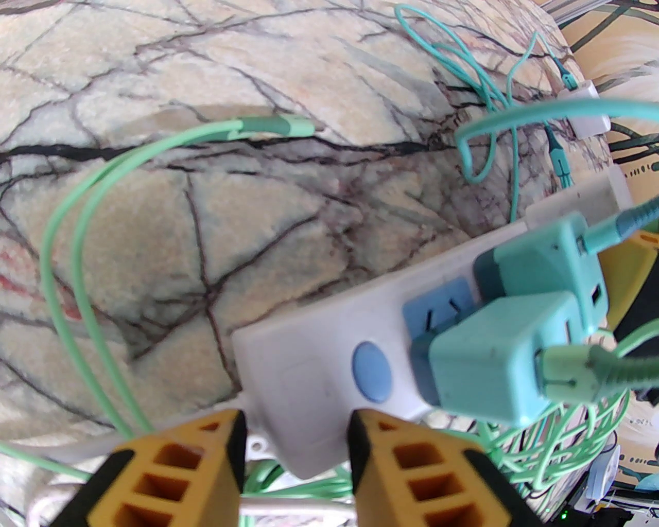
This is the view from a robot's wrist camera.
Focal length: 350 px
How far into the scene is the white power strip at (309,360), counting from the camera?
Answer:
about 0.094 meters
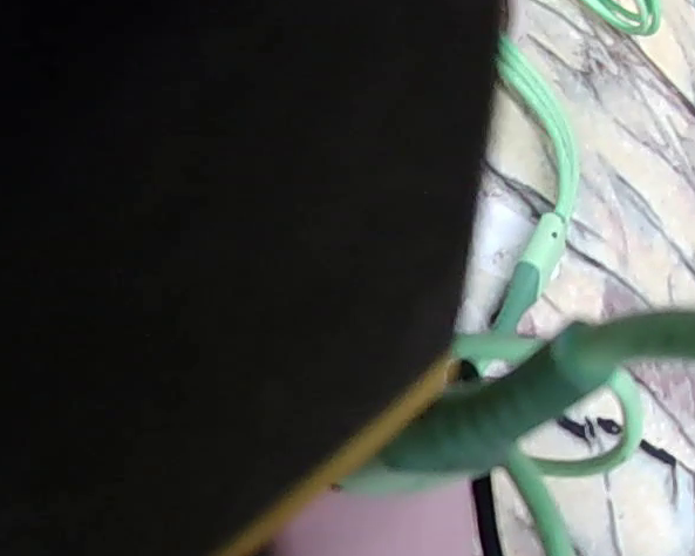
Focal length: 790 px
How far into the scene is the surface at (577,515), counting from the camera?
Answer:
about 0.192 meters
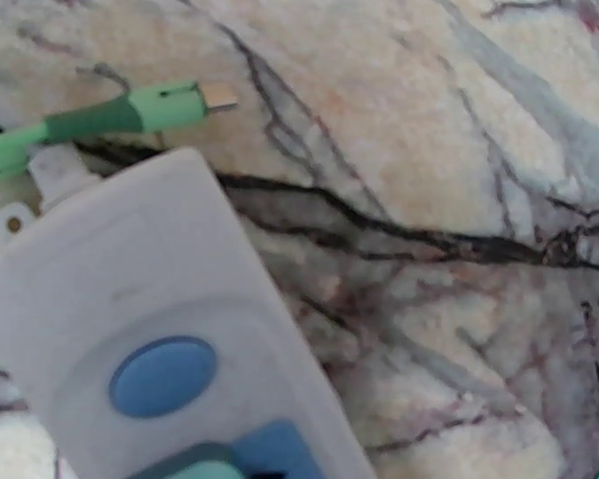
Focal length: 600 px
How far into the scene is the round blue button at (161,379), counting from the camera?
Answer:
about 0.098 meters
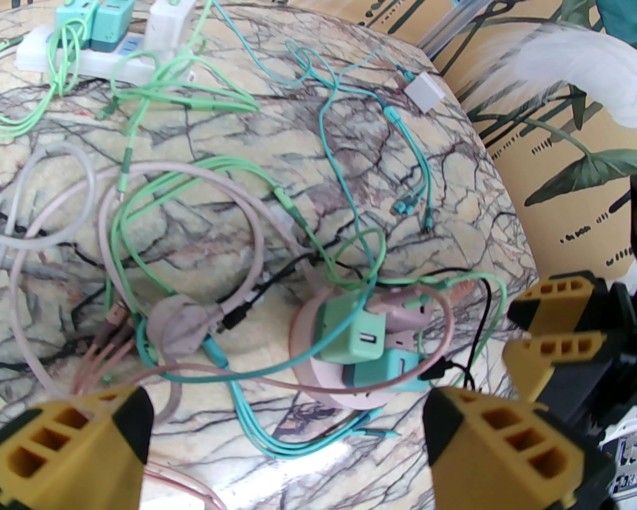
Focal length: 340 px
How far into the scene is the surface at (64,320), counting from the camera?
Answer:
about 0.173 meters
